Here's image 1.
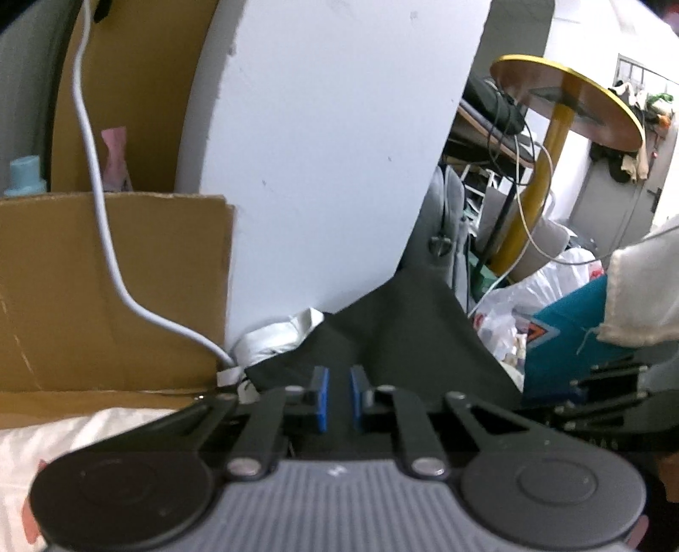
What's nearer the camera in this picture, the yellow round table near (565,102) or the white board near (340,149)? The white board.
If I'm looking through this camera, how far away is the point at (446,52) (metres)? Roughly 0.23 m.
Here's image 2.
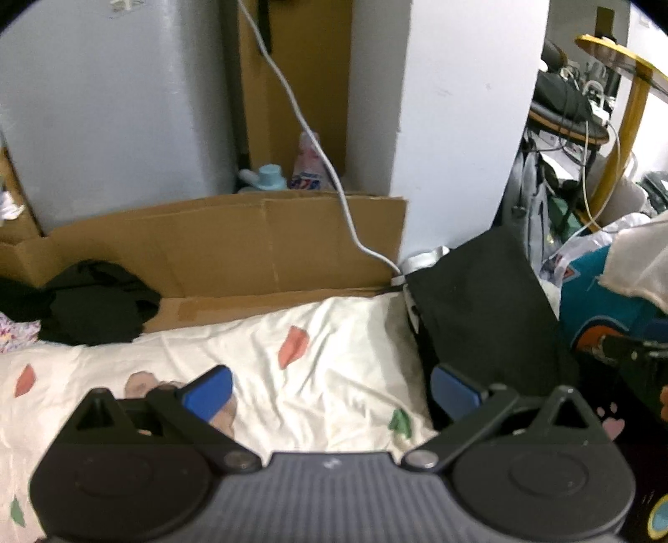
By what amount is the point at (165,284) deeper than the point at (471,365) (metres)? Roughly 0.19 m.
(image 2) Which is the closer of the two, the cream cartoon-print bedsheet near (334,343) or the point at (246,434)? The point at (246,434).
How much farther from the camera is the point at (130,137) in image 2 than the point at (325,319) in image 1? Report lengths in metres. 0.10 m.
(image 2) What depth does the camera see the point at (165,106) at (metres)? Roughly 0.38 m.
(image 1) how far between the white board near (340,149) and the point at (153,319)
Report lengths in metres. Roughly 0.22 m.
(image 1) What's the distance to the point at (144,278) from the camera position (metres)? Roughly 0.23 m.
